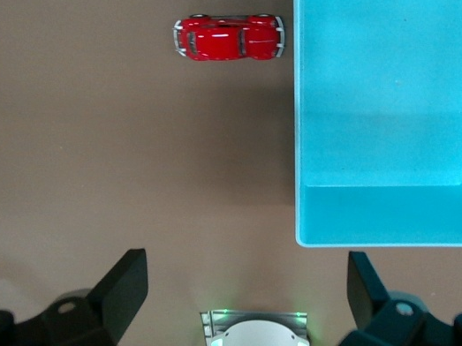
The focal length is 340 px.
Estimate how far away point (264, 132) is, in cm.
43.5
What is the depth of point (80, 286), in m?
0.598
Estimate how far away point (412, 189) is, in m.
0.460
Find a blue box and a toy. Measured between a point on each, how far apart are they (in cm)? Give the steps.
Blue box: at (425, 21), depth ≈ 36.1 cm
Toy: at (203, 37), depth ≈ 34.0 cm
Difference across the image ≈ 23.2 cm
Depth difference = 36.1 - 34.0 = 2.1 cm
Distance = √(difference across the image² + depth difference²) = √(23.2² + 2.1²) = 23.3 cm
